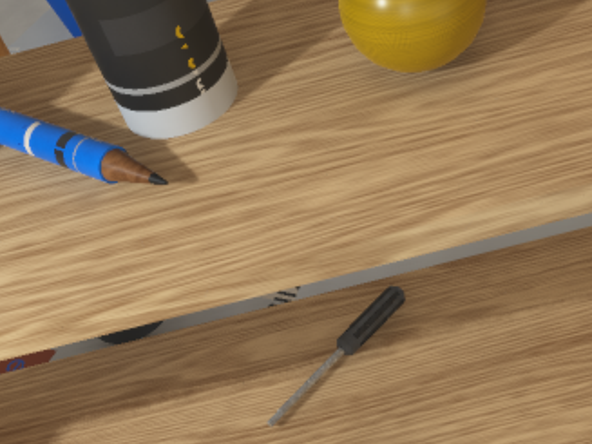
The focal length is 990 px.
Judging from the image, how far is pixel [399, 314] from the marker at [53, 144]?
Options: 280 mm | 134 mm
280 mm

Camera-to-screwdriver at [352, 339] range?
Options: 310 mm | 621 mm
621 mm

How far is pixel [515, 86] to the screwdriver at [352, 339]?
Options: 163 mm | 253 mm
253 mm

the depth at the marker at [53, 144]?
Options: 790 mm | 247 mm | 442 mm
442 mm

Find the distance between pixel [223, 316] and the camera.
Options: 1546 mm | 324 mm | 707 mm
707 mm

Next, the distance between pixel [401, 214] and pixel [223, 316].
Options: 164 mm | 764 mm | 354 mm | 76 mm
354 mm

